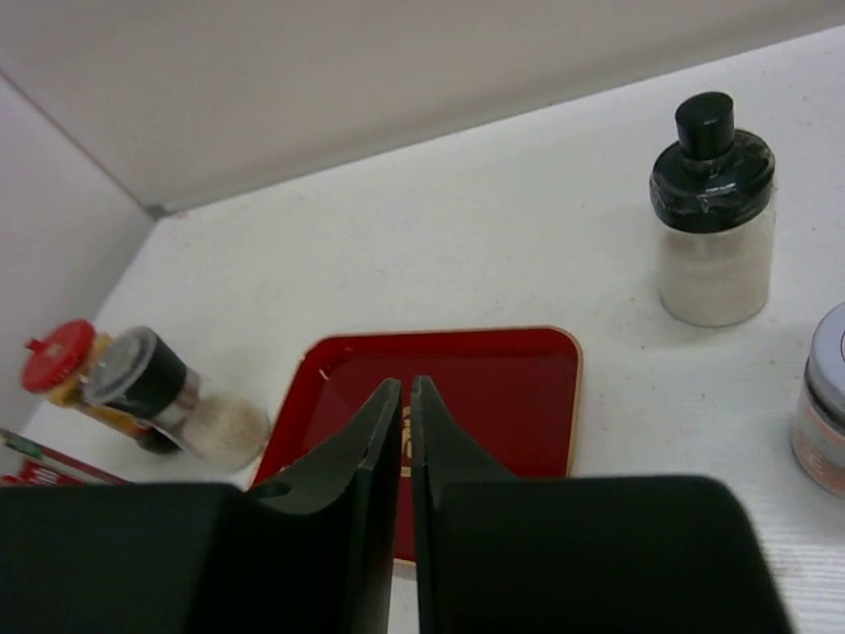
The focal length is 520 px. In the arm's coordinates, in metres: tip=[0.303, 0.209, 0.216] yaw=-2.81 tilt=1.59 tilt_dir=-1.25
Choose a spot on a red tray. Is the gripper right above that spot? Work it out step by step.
Red tray: pixel (508, 383)
Going straight down, the gripper lands at: (569, 571)
Gap right in the image ~ -0.017 m
Gap up in the image ~ 0.124 m
Image right, in the arm's axes = (cos(yaw), sin(yaw)) = (cos(-2.81), sin(-2.81)) = (-0.946, -0.326)
Image up, in the arm's axes = (-sin(yaw), cos(yaw)) = (0.326, -0.946)
Move = gap right * image right + gap up * image up = -0.017 * (-0.946, -0.326) + 0.124 * (0.326, -0.946) = (0.057, -0.112) m
Goal = tip + move = (0.303, 0.209) + (0.057, -0.112) = (0.360, 0.097) m
Distance to move = sqrt(0.057**2 + (-0.112)**2) = 0.126 m
Lined up (within 0.02 m)? 0.126 >= 0.02, so no
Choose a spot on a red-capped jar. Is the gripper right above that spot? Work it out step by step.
Red-capped jar: pixel (62, 357)
Going straight down, the gripper lands at: (569, 571)
Gap right in the image ~ -0.322 m
Gap up in the image ~ 0.155 m
Image right, in the arm's axes = (cos(yaw), sin(yaw)) = (cos(-2.81), sin(-2.81)) = (-0.946, -0.326)
Image up, in the arm's axes = (-sin(yaw), cos(yaw)) = (0.326, -0.946)
Move = gap right * image right + gap up * image up = -0.322 * (-0.946, -0.326) + 0.155 * (0.326, -0.946) = (0.355, -0.042) m
Goal = tip + move = (0.303, 0.209) + (0.355, -0.042) = (0.658, 0.167) m
Distance to move = sqrt(0.355**2 + (-0.042)**2) = 0.357 m
Lined up (within 0.02 m)? 0.357 >= 0.02, so no
